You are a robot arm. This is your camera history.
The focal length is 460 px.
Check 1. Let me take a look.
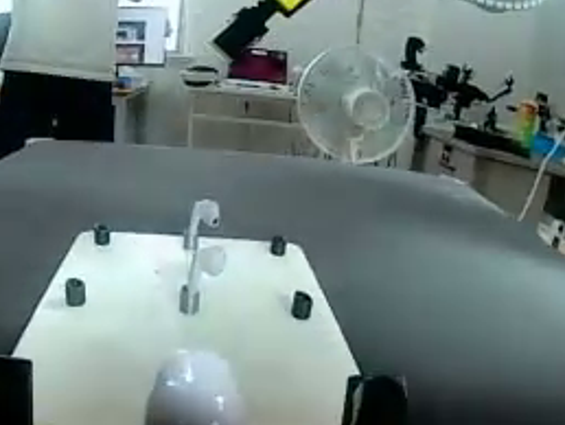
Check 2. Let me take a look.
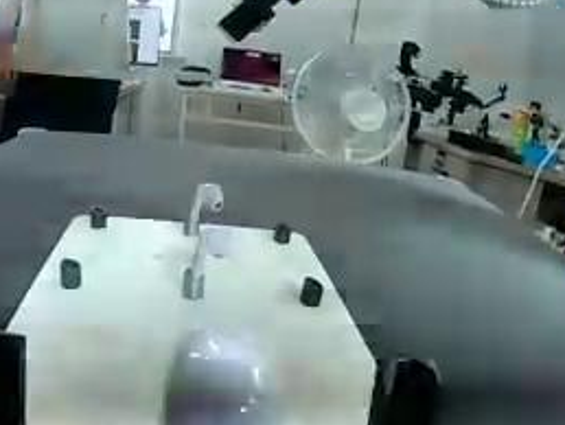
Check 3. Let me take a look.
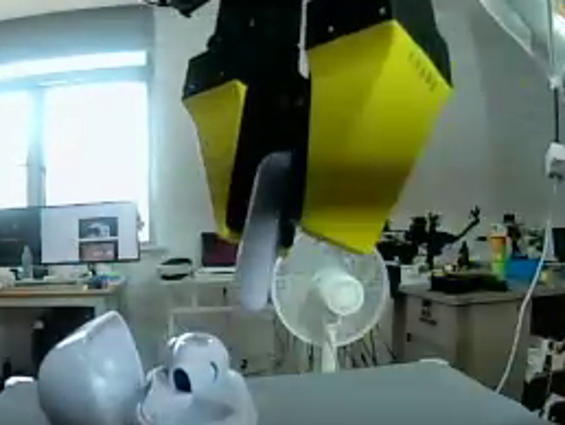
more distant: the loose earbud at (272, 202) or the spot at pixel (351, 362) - the spot at pixel (351, 362)
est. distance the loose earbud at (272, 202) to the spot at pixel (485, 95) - 3417 mm
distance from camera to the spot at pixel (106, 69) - 2809 mm
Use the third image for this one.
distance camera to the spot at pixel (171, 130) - 2807 mm
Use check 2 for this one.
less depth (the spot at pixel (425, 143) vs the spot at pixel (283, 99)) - the spot at pixel (425, 143)
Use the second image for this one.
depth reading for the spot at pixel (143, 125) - 2588 mm
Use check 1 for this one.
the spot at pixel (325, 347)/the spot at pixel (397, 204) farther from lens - the spot at pixel (397, 204)
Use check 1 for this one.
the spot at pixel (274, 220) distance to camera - 404 mm
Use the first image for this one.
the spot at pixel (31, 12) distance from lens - 989 mm
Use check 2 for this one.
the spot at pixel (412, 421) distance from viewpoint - 120 mm
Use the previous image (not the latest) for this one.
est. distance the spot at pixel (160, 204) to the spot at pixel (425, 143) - 1615 mm
